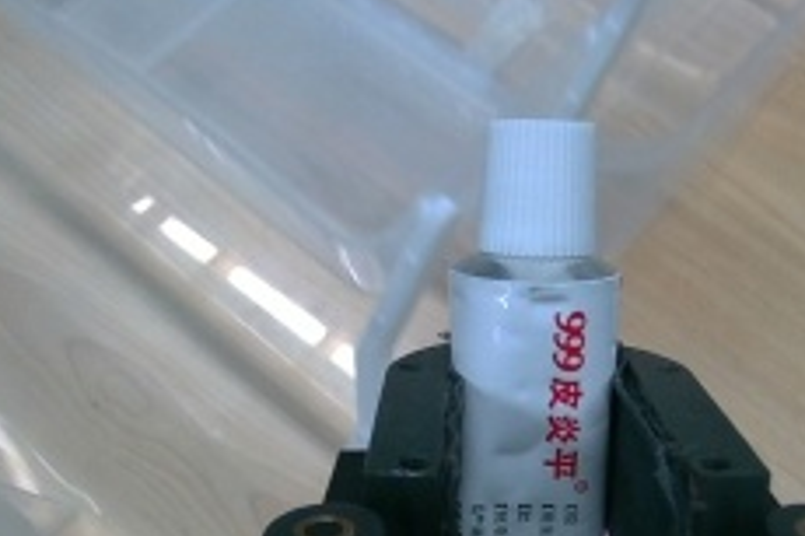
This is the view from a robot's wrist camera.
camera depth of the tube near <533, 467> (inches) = 3.6
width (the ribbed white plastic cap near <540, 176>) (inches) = 0.5
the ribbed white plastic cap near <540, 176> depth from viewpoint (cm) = 9.4
